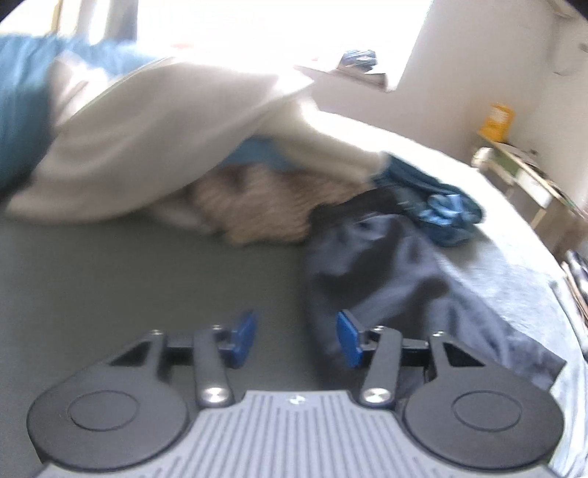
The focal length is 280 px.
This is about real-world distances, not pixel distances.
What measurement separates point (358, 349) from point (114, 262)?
26.1cm

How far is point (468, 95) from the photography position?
1422 mm

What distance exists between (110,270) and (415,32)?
1.955m

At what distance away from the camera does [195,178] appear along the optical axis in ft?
0.972

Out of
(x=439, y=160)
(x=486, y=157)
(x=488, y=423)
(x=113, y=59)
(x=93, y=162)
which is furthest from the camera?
(x=486, y=157)

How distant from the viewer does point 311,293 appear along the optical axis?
0.271 metres

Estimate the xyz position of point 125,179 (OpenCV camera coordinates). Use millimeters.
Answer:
(-196, -89, 275)

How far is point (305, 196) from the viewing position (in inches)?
14.04

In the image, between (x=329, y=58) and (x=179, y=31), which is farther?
(x=329, y=58)

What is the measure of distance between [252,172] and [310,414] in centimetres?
29.2

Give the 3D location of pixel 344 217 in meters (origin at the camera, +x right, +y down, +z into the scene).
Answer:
(0.063, -0.047, 0.337)

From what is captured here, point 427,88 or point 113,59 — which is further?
point 427,88

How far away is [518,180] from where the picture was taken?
1235mm

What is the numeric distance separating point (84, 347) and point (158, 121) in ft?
0.782

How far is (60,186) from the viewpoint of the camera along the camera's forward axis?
0.262 meters

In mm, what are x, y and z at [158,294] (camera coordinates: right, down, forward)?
(-129, 37, 242)

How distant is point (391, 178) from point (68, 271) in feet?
1.633

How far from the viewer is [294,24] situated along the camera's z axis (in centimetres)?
147.9

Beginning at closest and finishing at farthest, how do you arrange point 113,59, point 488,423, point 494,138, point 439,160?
1. point 488,423
2. point 113,59
3. point 439,160
4. point 494,138

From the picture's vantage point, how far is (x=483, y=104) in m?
1.442

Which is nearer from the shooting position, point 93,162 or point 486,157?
point 93,162

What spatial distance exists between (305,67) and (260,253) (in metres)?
1.537

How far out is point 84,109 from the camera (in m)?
0.253
